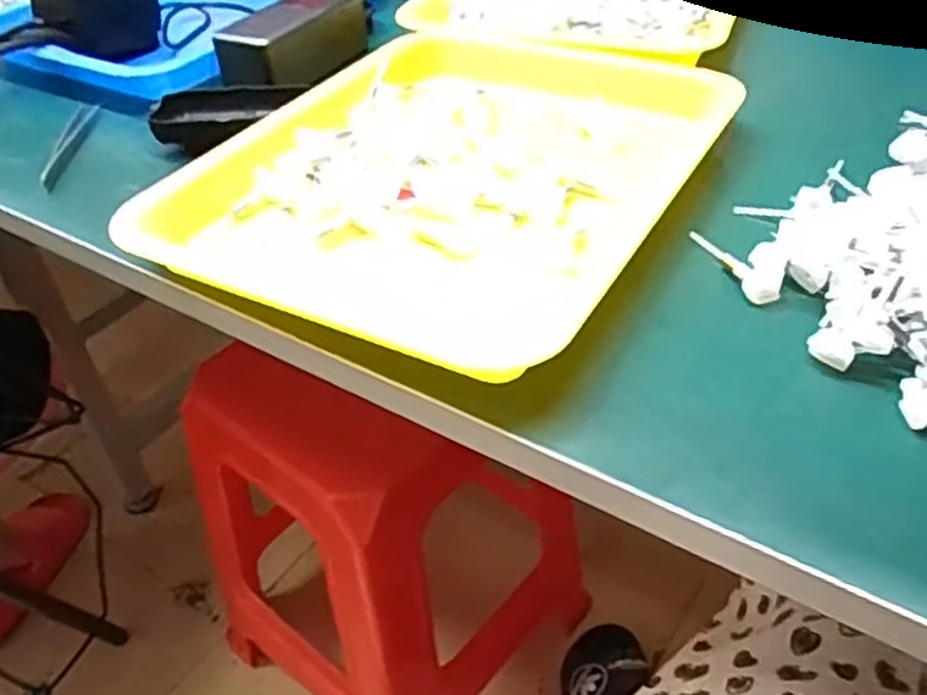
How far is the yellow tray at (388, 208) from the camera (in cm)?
48.0
